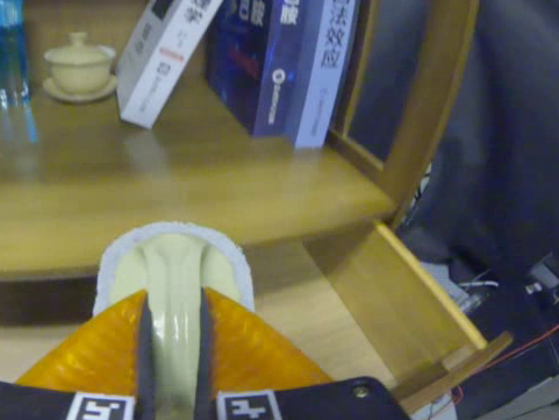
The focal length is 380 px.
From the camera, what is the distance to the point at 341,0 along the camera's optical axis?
0.269 meters

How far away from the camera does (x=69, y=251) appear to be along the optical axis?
0.658 ft

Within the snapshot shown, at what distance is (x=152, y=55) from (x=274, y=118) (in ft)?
0.437

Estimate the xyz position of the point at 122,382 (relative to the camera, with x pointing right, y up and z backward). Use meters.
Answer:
(-0.035, -0.051, -0.080)

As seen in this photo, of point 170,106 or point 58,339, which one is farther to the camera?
point 170,106

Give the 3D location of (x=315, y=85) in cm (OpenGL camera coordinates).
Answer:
(3.6, 12.3, -32.0)

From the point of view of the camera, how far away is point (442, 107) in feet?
0.821

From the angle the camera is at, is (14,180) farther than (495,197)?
No

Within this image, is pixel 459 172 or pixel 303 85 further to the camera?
pixel 459 172

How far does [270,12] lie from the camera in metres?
0.283

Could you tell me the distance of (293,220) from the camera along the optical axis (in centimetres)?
27.2

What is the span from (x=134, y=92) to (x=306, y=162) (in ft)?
0.567

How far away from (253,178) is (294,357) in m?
0.217

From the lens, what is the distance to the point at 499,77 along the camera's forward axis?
2.664ft

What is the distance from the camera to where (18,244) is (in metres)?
0.192

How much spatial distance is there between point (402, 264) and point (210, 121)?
0.244m

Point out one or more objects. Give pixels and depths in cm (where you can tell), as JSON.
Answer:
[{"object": "pale brush", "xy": [174, 275]}, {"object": "countertop", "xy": [78, 205], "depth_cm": 23.4}]

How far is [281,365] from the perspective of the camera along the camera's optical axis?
0.097 m
